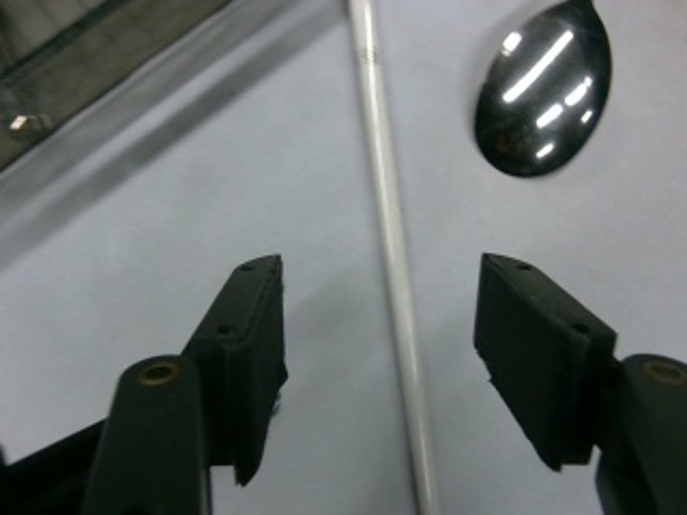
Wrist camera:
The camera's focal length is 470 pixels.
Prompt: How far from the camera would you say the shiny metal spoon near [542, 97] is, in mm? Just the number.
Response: 145

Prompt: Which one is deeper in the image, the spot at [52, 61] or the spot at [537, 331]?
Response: spot at [52, 61]

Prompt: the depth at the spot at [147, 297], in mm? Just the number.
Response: 141

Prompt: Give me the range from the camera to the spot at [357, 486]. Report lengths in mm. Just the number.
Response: 141

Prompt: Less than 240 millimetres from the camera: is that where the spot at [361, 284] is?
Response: yes

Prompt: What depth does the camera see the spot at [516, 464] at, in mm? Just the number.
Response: 143

